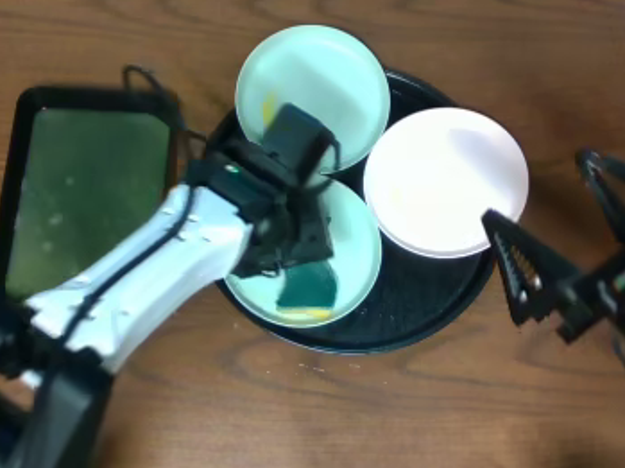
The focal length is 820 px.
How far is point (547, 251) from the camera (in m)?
0.520
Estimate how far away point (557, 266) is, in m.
0.510
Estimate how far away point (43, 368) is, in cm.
47.2
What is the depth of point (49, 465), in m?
0.437
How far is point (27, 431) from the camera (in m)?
0.440
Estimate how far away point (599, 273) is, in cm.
50.8
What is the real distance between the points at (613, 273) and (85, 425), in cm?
33.1
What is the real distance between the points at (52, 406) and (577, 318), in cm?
34.6
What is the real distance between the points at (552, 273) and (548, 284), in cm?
0.9
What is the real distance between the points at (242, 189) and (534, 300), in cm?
21.8
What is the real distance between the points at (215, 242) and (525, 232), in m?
0.205
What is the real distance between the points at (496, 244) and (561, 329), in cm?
7.0
